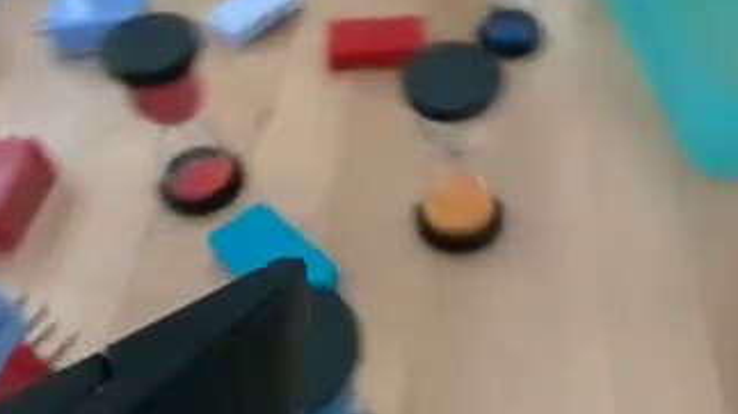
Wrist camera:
Distance from camera to the spot at pixel (26, 56) minus distance to the timers at (451, 147): what is it? -> approximately 7.9 inches
does the spot at pixel (225, 190) sit further than 12 inches away from the lens
Answer yes or no. -> yes
The spot at pixel (606, 275) and the spot at pixel (193, 312): which is further from the camera? -> the spot at pixel (606, 275)
Camera-to-spot at pixel (181, 5) range? -> approximately 21.7 inches
So how far away from us is the spot at pixel (337, 218) in this picture? -> approximately 15.9 inches
What is the true 3D distance from the timers at (451, 147) to the spot at pixel (337, 218)? -> approximately 3.7 inches
